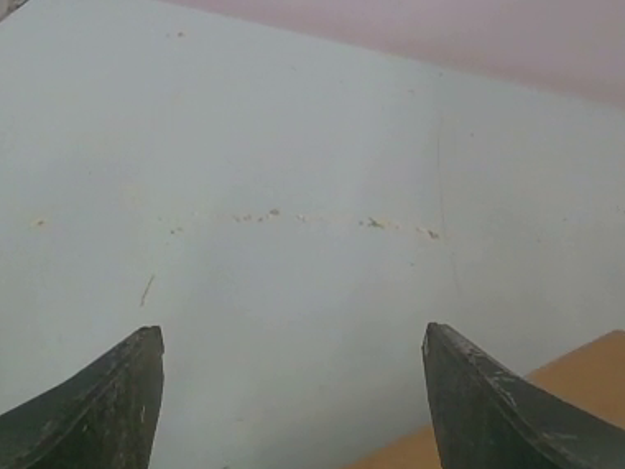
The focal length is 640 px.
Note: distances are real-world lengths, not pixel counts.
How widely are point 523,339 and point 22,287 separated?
1.022ft

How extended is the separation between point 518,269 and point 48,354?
12.34 inches

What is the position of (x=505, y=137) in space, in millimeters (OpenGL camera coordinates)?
(174, 86, -583)

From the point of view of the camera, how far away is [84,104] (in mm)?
519

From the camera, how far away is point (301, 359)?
0.38m

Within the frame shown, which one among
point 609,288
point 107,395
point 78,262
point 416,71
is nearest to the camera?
point 107,395

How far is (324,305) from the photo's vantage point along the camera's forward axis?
0.41 metres

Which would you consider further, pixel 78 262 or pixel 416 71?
pixel 416 71

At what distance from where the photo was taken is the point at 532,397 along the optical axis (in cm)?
10.1

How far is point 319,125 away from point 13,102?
0.25 metres

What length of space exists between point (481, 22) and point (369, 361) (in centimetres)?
41.9

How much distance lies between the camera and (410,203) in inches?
19.44

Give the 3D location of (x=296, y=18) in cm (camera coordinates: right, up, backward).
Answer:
(-1.8, 22.7, -68.0)

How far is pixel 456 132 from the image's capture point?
575mm

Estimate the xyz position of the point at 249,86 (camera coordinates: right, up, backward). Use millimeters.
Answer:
(-58, 131, -576)

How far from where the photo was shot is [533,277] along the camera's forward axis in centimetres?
45.7

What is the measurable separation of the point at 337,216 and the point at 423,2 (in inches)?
11.78

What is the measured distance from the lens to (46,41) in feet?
1.89

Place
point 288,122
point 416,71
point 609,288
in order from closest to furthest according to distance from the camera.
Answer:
point 609,288, point 288,122, point 416,71

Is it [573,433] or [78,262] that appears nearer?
[573,433]

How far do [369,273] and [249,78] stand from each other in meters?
0.25

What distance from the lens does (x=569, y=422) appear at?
0.304ft

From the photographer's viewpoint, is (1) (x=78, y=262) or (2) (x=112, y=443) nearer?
(2) (x=112, y=443)
